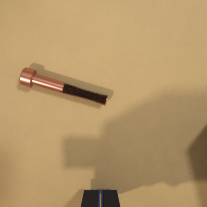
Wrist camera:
Depth reading at the bolt @ (58, 86), in mm? Format: JSON -> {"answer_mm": 104}
Measure the surface at (178, 195) to the bolt @ (58, 86), straight line. (in mm) Format: JSON -> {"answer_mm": 101}
For this image, determine the depth of the surface at (107, 141). (in mm) Format: JSON -> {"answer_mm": 122}
Let me know the depth of the surface at (121, 100). (in mm) Format: JSON -> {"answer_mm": 114}
how far between the surface at (105, 15) and the surface at (121, 100)
(in mm) Format: JSON -> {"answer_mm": 44}
Say the depth of the surface at (29, 140). (in mm) Format: JSON -> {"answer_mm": 122}
Estimate how far from the lens the surface at (178, 195) is. (in mm) Format: JSON -> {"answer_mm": 133}
What's the camera depth reading for the surface at (105, 15), in mm? Format: JSON -> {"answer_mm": 101}
